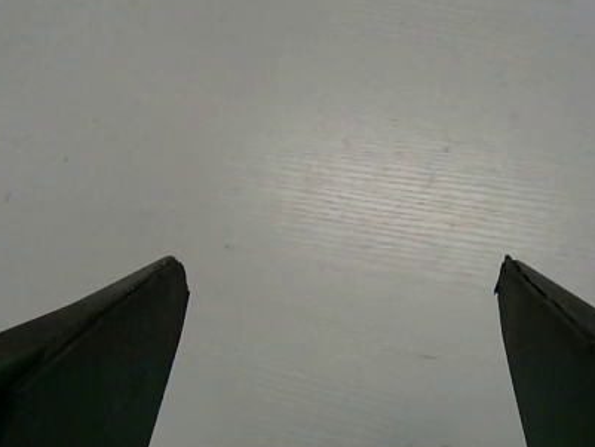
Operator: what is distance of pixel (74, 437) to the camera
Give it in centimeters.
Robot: 9.9 cm
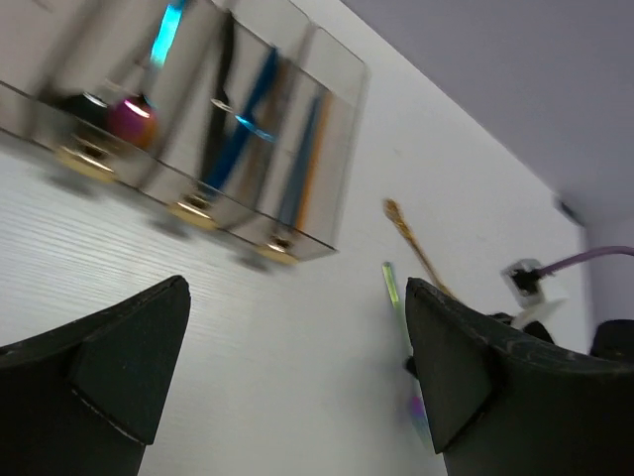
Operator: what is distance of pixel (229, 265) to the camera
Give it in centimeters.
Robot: 34.8 cm
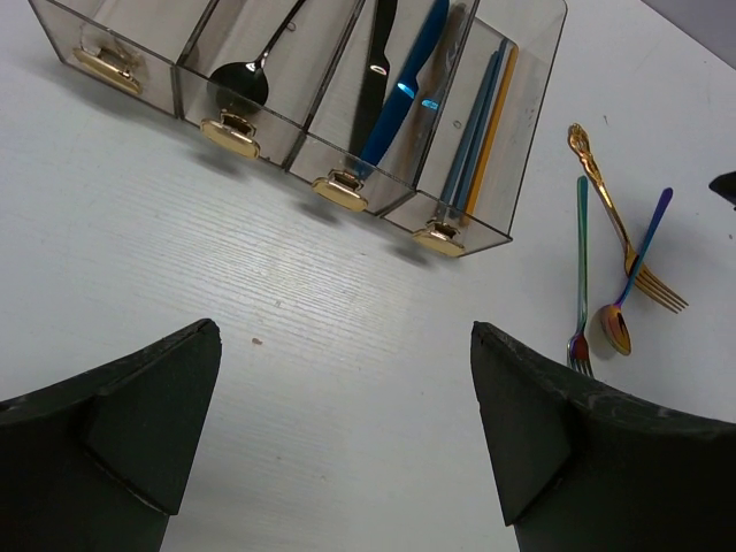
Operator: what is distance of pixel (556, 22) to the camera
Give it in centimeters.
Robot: 38.2 cm
